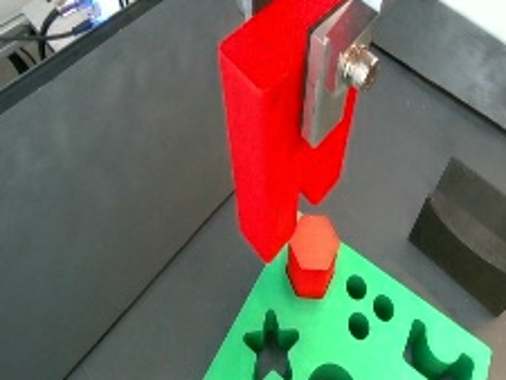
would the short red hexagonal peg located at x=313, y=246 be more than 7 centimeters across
no

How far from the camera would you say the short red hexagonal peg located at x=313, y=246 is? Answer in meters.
0.347 meters

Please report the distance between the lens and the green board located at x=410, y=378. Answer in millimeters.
337 millimeters

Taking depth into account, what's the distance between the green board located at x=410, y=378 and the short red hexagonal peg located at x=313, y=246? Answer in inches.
5.2 inches

